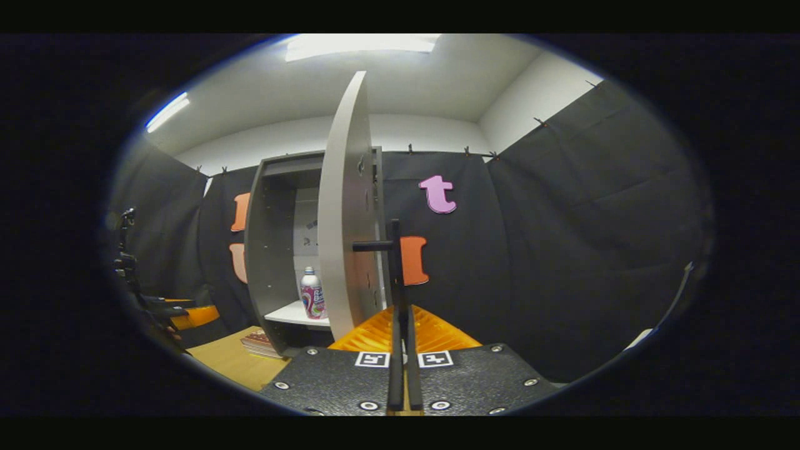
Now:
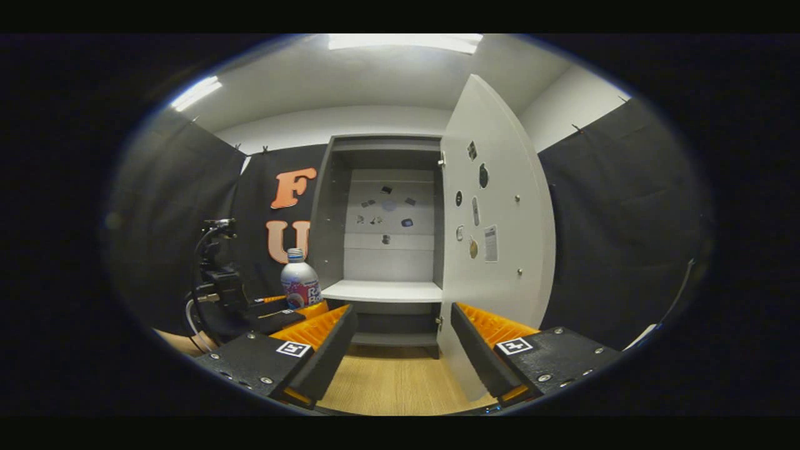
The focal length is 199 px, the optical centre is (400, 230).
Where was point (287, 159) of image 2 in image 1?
[243, 179]
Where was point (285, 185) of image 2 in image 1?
[242, 207]
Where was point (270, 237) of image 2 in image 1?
[234, 260]
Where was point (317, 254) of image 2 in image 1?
[257, 280]
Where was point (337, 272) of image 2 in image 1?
[289, 294]
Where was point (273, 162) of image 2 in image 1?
[232, 183]
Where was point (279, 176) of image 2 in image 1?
[236, 198]
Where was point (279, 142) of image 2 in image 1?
[237, 162]
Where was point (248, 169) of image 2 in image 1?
[210, 191]
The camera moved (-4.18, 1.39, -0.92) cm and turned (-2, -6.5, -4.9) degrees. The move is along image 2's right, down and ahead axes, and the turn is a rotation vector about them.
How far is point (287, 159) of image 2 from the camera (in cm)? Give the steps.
In image 1: (243, 179)
Lens distortion: too large to triangulate
Depth by eye: about 36.7 cm
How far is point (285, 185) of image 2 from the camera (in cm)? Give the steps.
In image 1: (242, 207)
Lens distortion: too large to triangulate
Depth by eye: about 34.9 cm
